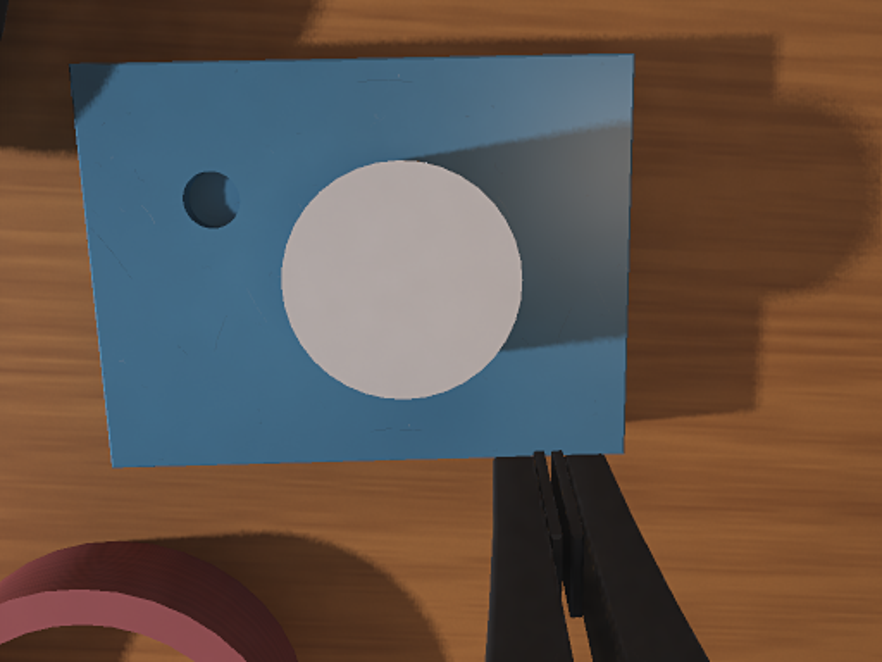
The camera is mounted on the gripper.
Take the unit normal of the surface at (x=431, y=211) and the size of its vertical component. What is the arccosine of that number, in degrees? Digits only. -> 0
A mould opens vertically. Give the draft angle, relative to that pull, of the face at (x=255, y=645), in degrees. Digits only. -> 0
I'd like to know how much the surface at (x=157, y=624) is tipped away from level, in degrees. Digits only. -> 0
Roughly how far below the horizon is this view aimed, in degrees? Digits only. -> 78
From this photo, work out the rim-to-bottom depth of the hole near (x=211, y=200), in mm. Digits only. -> 5
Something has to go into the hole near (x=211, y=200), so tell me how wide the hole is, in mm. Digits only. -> 12
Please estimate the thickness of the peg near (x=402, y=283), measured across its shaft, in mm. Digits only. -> 43
